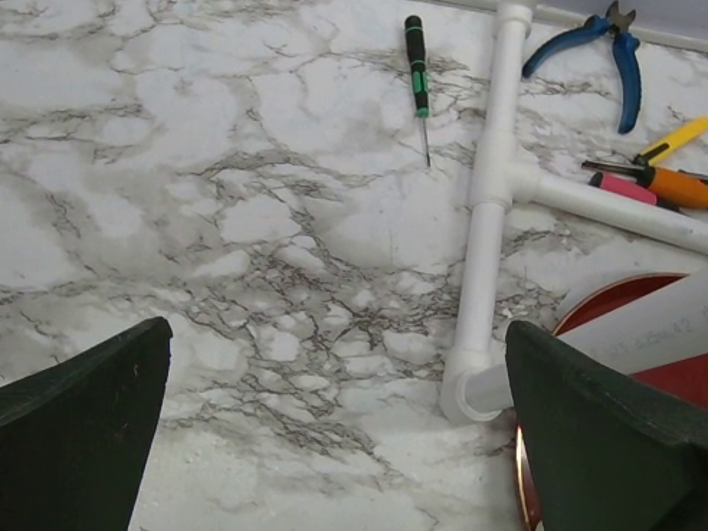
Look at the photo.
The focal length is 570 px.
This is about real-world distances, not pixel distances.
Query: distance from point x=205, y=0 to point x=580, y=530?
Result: Around 516 mm.
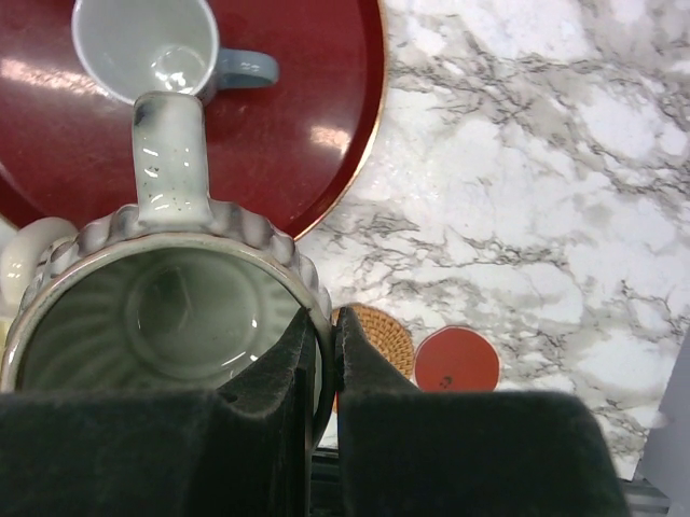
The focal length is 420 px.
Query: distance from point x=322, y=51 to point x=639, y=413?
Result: Around 453 mm.
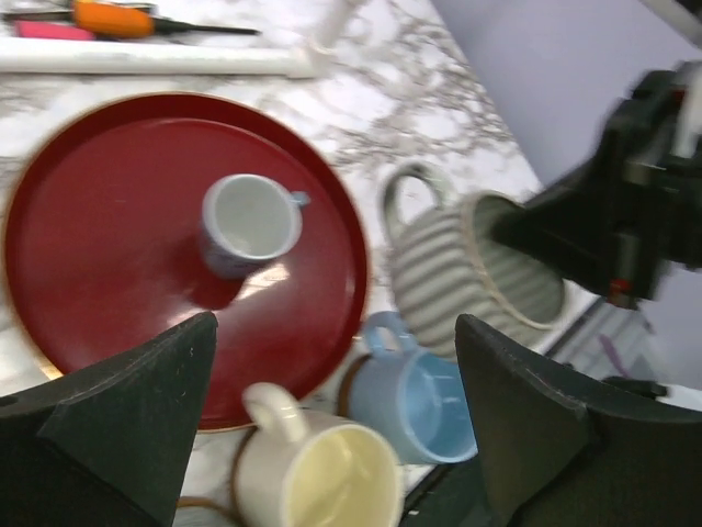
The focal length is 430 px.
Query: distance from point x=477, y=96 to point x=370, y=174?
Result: Around 274 mm.
